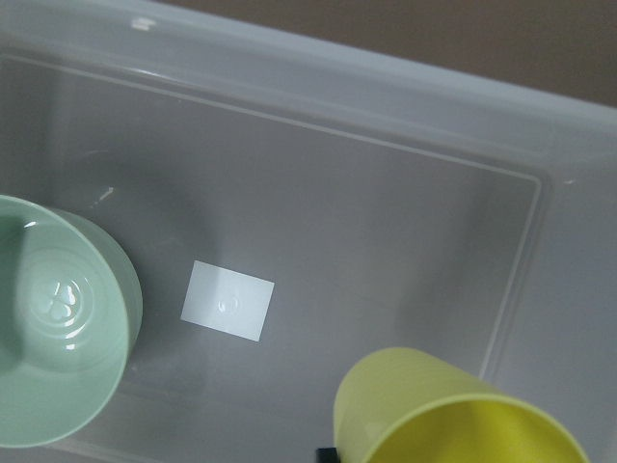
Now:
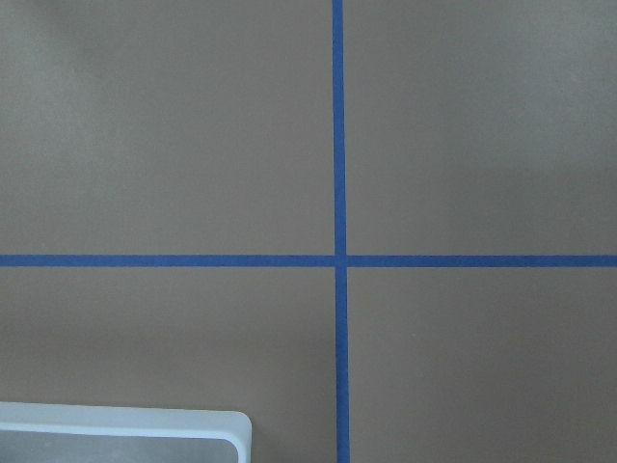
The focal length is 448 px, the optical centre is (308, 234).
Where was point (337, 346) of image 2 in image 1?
out of view
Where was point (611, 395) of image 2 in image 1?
out of view
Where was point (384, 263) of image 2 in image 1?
out of view
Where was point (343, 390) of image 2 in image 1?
out of view
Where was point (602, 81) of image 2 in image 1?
out of view
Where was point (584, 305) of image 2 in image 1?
out of view
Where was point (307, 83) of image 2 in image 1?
out of view
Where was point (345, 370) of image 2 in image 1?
out of view
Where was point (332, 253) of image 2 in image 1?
out of view
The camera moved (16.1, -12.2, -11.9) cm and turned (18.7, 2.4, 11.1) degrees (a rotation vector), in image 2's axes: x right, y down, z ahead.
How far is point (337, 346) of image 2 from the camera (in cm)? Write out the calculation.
In image 1: out of view, so can't triangulate
Depth by eye ≈ 36.6 cm
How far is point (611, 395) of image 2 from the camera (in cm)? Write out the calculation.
In image 1: out of view, so can't triangulate
Depth by eye ≈ 35.8 cm
